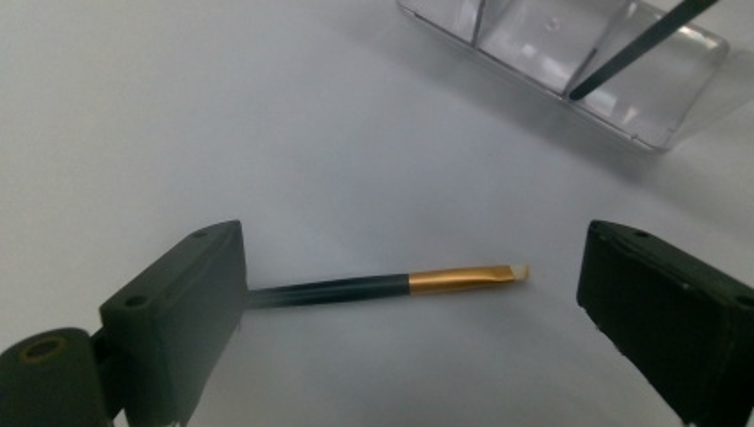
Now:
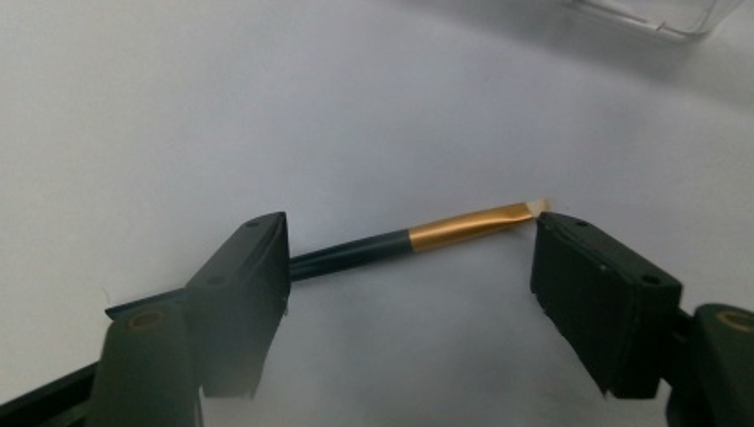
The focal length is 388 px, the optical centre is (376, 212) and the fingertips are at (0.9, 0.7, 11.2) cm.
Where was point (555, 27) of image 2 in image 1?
[552, 121]
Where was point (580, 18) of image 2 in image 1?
[572, 118]
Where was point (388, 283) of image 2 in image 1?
[375, 321]
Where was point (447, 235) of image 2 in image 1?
[438, 285]
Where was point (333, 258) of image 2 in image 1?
[312, 293]
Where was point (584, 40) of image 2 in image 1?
[573, 136]
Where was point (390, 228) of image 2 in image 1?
[377, 273]
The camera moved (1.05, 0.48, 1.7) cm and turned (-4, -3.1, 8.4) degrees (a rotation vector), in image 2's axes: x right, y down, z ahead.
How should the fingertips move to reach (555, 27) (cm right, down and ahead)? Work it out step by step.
Match in image 1: (552, 121)
Lens distortion: small
Corrected for the turn = (552, 121) rotated by (4, 3.1, -8.4) degrees = (564, 61)
Disparity in y = 61 - 27 = 34 px
Pixels from centre = 61 - 212 = -151 px
Depth = (focal length * move down - pixels from centre * move ahead) / disparity = (388 * 0.48 - (-151) * 1.7) / 34 = (186.24 - (-256.7)) / 34 = 442.94 / 34 = 13.0 cm
Right of the camera = (x - centre x) * depth / focal length = (555 - 376) * 13.0 / 388 = 6.0 cm
Down from the camera = (y - centre y) * depth / focal length = (27 - 212) * 13.0 / 388 = -6.2 cm
Offset = (right, down, depth) - fingertips = (6.0, -6.2, 13.0) - (0.9, 0.7, 11.2) = (5.1, -6.9, 1.8) cm
Is that point where the fingertips would close? no
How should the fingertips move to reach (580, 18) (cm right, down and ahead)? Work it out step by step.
Match in image 1: (572, 118)
Lens distortion: small
Corrected for the turn = (572, 118) rotated by (4, 3.1, -8.4) degrees = (585, 55)
Disparity in y = 55 - 18 = 37 px
Pixels from centre = 55 - 212 = -157 px
Depth = (focal length * move down - pixels from centre * move ahead) / disparity = (388 * 0.48 - (-157) * 1.7) / 37 = (186.24 - (-266.9)) / 37 = 453.14 / 37 = 12.2 cm
Right of the camera = (x - centre x) * depth / focal length = (580 - 376) * 12.2 / 388 = 6.4 cm
Down from the camera = (y - centre y) * depth / focal length = (18 - 212) * 12.2 / 388 = -6.1 cm
Offset = (right, down, depth) - fingertips = (6.4, -6.1, 12.2) - (0.9, 0.7, 11.2) = (5.5, -6.8, 1.0) cm
Is that point where the fingertips would close? no
